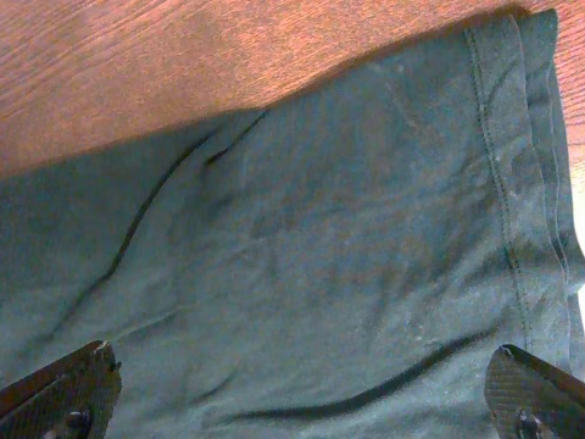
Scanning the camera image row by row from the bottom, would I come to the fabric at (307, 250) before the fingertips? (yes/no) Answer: No
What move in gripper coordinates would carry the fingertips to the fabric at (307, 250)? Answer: Right 0.2 cm; down 4.7 cm; forward 14.0 cm
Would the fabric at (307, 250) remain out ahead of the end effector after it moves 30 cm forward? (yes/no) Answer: No
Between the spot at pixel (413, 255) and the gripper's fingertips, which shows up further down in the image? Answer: The gripper's fingertips
